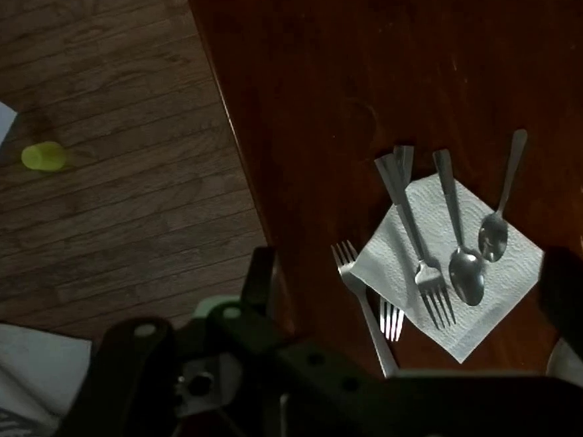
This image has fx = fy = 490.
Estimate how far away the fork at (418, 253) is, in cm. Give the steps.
Real span ≈ 18.6 cm
Edge pixels: (380, 157), (446, 322)
Span in pixels = √((446 − 380)² + (322 − 157)²) = 178 px
Depth = focal length × real span / span in pixels = 490 × 18.6 / 178 = 51.2 cm
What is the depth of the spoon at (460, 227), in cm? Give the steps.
Real span ≈ 12.9 cm
Edge pixels: (454, 178), (471, 305)
Span in pixels = √((471 − 454)² + (305 − 178)²) = 128 px
Depth = focal length × real span / span in pixels = 490 × 12.9 / 128 = 49.4 cm
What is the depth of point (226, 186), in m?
1.304
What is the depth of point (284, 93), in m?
0.483
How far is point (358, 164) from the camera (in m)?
0.490
